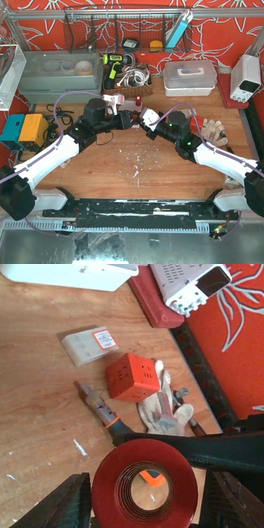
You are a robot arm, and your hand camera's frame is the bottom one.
The labelled packet at [90, 345] has a width of 52 mm.
The orange cube at [132, 377] measures 84 mm across.
